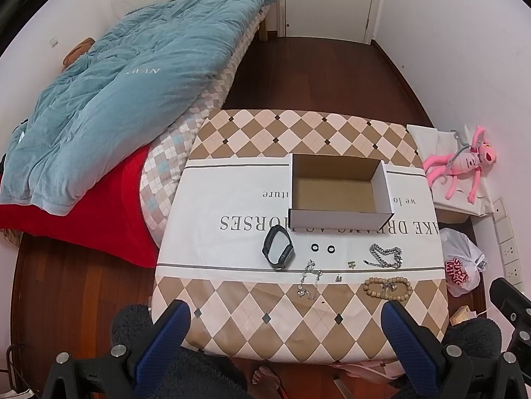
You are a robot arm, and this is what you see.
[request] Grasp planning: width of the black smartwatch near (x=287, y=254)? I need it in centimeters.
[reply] 6 cm
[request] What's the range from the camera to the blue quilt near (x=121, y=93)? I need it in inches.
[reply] 14 in
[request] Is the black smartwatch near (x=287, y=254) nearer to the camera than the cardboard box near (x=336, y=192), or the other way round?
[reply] The black smartwatch
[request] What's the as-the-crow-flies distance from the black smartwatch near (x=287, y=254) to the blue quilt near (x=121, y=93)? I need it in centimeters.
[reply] 52 cm
